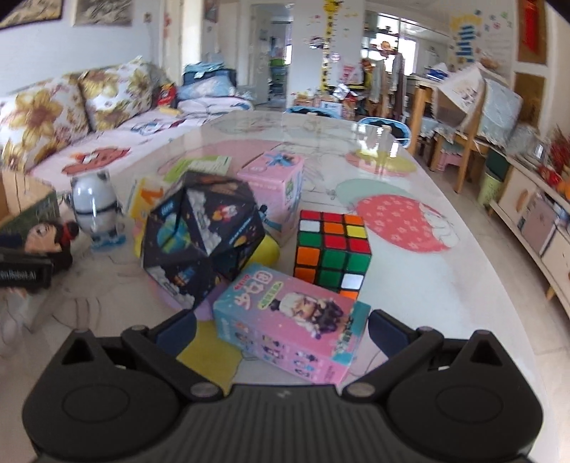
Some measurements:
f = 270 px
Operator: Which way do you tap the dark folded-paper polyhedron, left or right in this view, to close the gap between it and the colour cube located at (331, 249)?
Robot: right
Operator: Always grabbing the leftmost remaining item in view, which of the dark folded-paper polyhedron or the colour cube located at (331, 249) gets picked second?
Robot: the colour cube
